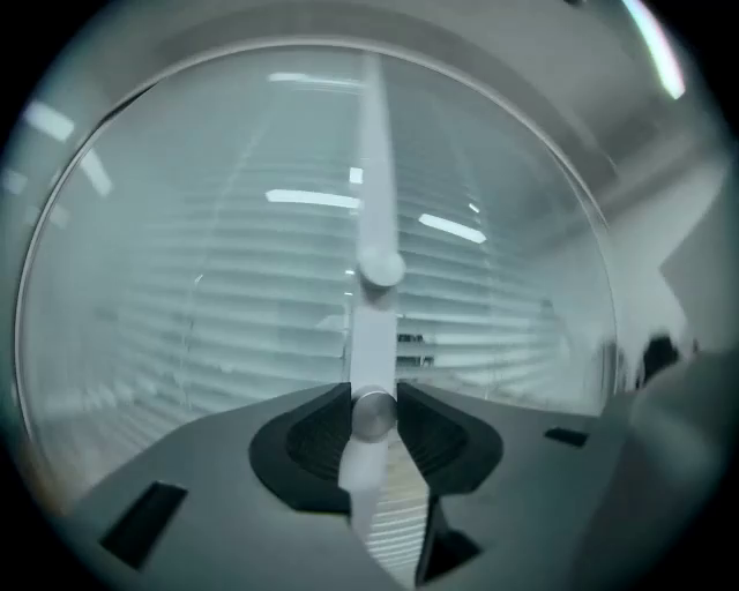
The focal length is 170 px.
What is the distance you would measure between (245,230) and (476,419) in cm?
23.5

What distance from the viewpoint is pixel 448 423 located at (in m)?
0.063

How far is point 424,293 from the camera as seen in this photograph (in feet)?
0.598

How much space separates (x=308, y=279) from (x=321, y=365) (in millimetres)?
79

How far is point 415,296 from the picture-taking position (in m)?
0.179

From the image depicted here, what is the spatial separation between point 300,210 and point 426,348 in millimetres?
200

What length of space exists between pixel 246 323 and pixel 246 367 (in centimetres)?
4.0

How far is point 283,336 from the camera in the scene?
5.64 inches

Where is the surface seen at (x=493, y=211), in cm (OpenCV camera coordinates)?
(21.0, -14.4, 24.6)

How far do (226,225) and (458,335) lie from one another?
0.938ft

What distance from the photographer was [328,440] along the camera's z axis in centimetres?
7.6

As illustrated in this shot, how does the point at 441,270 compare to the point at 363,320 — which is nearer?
the point at 363,320

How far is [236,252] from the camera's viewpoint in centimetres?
14.7

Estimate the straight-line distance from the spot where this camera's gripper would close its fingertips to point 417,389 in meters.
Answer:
0.026

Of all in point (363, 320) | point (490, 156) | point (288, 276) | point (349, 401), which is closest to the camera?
point (349, 401)

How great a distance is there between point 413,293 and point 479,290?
9.8 centimetres

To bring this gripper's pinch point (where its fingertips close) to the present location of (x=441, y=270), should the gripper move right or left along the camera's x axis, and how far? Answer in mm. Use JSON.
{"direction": "right", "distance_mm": 74}

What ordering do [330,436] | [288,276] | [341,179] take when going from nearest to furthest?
[330,436] < [288,276] < [341,179]

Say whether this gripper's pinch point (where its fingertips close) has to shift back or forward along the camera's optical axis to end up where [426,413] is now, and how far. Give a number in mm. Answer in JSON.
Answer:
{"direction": "back", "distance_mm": 34}

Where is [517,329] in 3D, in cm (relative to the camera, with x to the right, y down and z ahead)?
(21.4, 5.0, 20.8)

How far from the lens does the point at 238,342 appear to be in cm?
13.3

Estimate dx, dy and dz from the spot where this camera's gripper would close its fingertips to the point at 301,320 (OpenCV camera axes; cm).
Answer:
(-7.0, -3.1, 4.0)

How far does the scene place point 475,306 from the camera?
0.196 meters

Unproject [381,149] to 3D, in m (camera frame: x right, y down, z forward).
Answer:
(0.012, -0.167, 0.165)

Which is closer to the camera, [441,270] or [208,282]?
[208,282]

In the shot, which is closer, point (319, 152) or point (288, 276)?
point (288, 276)

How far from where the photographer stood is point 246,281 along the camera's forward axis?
0.145 metres
